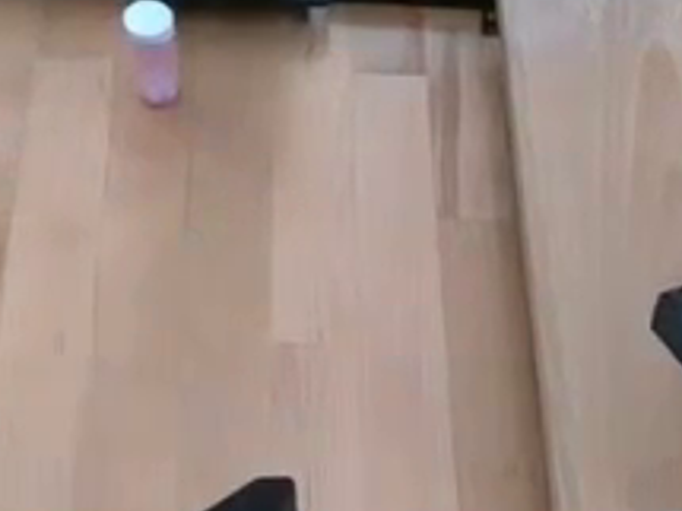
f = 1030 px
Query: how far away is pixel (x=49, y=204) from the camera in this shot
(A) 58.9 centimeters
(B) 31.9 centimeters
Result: (A)
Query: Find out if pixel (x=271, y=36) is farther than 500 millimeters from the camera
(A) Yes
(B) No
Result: (A)
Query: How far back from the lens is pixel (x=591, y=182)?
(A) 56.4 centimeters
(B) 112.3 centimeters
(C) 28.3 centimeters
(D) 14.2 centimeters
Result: (A)
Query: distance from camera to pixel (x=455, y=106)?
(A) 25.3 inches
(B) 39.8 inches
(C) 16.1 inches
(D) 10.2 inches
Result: (A)
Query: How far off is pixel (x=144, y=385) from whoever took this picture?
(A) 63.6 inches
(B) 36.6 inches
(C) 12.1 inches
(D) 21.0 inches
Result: (D)
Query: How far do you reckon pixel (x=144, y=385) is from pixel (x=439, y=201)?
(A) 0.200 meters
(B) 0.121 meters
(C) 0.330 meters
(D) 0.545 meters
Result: (A)
